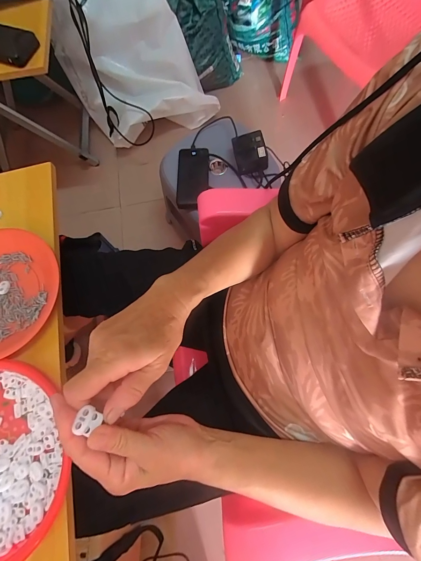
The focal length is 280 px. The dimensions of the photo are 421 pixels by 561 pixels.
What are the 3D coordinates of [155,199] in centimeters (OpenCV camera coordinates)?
(-20.0, -29.1, 101.8)

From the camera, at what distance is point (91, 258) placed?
0.557m

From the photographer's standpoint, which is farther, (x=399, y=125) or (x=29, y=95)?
(x=29, y=95)

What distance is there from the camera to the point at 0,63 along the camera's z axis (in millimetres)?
553

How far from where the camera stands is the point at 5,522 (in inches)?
13.12

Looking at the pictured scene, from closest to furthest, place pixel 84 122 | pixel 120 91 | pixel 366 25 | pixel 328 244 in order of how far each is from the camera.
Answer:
pixel 328 244
pixel 366 25
pixel 120 91
pixel 84 122

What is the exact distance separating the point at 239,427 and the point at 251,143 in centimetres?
57.3

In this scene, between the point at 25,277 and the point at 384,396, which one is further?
the point at 25,277

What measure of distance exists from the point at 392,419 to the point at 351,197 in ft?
0.635

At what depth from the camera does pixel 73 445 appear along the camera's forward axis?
22.6 cm

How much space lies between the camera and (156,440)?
24.8 centimetres

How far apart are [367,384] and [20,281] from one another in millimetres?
470

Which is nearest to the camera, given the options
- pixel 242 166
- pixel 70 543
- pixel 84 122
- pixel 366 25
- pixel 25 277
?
pixel 70 543

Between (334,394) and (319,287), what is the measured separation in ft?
0.349

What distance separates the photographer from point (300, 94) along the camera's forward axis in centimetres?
109.3

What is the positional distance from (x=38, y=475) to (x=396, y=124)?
520mm

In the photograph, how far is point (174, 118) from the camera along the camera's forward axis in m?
1.023

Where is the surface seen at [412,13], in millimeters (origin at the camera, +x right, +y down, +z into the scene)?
(548, -723, 765)

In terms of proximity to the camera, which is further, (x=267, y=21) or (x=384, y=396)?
(x=267, y=21)

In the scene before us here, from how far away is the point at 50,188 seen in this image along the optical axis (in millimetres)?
483

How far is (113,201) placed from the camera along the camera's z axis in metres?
1.030

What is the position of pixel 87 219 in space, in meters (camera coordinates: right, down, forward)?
(-0.434, -0.216, 1.000)

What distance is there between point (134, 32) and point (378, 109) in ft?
2.997
